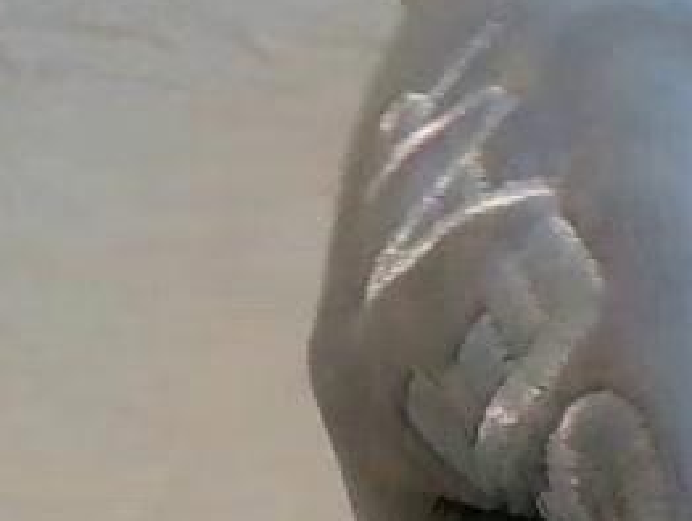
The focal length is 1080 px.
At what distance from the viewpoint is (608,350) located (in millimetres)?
69

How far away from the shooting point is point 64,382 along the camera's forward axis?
51.7cm

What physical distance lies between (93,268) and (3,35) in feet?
1.235

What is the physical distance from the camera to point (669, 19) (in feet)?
0.330

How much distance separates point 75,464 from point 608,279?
42.2 cm

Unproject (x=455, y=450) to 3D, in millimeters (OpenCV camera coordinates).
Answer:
(9, 15, 83)

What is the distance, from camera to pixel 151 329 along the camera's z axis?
1.779 ft

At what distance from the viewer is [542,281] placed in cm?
7.8

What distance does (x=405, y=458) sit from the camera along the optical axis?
3.69 inches

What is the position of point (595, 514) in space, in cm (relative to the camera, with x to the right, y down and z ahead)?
(1.5, 1.6, 6.4)

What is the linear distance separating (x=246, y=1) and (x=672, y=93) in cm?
82.9

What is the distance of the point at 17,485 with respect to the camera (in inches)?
18.08

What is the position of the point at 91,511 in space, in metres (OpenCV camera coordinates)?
(-0.100, 0.100, 0.438)

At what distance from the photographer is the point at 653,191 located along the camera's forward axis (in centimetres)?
7.6

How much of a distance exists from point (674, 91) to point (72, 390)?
0.452 meters

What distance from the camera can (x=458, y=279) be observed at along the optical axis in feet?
0.287

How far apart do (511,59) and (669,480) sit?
5.5 centimetres
